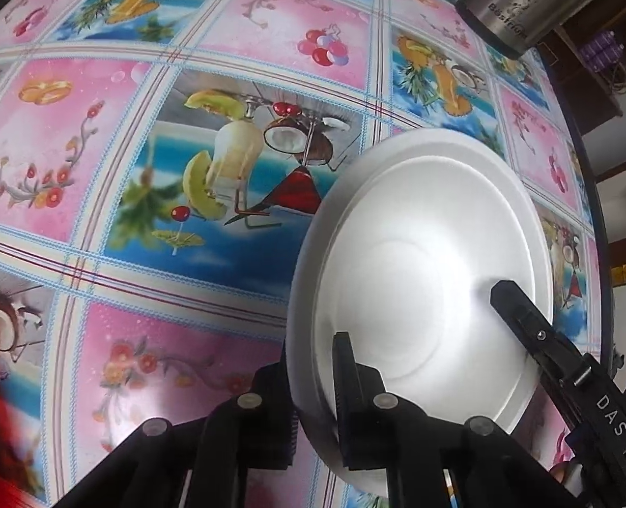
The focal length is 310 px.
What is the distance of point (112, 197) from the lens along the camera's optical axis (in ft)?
0.44

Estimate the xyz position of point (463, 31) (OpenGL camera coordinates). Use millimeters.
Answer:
(190, 285, -291)

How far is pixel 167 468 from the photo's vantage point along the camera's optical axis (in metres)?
0.06

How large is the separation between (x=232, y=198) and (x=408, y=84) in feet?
0.56

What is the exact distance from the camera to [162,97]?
0.509 ft

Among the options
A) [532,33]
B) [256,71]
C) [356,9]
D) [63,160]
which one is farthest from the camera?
[532,33]

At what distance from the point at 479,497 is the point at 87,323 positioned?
16.1 cm

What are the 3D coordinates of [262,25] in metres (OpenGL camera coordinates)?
(-0.039, 0.175, -0.191)

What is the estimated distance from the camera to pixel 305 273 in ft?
0.32

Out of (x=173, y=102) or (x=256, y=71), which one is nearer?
(x=173, y=102)

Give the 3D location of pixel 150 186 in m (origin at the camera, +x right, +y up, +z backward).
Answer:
(-0.083, 0.035, -0.143)

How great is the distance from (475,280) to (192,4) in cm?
28.5

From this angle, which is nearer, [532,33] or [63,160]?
[63,160]

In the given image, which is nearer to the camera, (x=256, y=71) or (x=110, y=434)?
(x=110, y=434)

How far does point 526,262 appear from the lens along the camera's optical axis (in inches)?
5.51

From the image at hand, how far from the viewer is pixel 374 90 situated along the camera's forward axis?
0.666ft

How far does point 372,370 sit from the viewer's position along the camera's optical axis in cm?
9.2

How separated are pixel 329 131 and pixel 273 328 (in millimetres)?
119

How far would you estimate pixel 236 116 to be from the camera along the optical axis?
166 millimetres

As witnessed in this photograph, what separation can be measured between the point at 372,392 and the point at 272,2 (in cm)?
28.7

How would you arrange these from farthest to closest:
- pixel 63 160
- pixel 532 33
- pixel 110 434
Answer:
pixel 532 33 > pixel 63 160 > pixel 110 434

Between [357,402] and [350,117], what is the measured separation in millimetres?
172

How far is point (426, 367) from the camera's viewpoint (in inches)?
5.73
